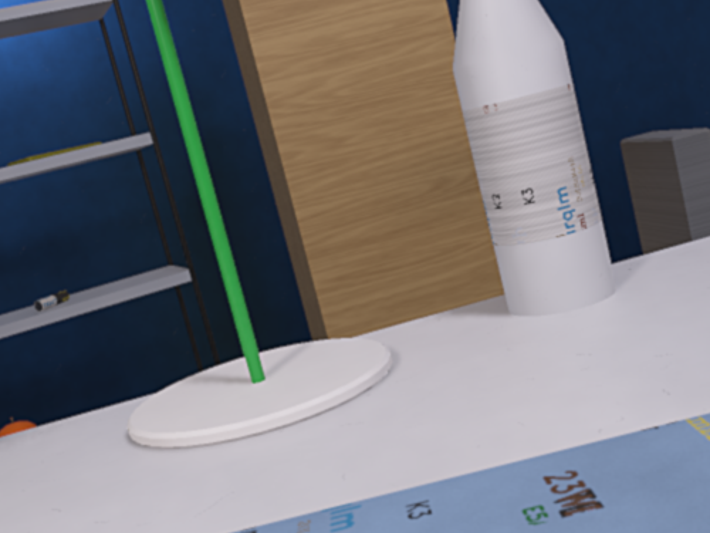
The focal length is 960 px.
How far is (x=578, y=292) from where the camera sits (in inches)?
20.00

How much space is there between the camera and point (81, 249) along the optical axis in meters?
2.536

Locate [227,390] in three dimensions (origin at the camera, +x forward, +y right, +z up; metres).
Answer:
(0.493, -0.065, -0.063)

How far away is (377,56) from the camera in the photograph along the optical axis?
1617 millimetres

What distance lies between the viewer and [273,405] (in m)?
0.442

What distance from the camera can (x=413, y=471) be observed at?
0.342 m

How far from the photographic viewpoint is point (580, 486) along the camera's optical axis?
256 millimetres

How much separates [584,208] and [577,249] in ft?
0.072

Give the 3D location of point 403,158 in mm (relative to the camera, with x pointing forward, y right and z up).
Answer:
(1643, 84, 184)

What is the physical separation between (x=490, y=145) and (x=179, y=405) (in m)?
0.209

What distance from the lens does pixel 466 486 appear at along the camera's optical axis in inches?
10.81

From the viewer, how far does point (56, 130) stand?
2499 mm

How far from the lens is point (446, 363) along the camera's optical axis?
0.470 m

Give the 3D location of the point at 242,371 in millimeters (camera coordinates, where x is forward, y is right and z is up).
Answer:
(526, -62, -58)
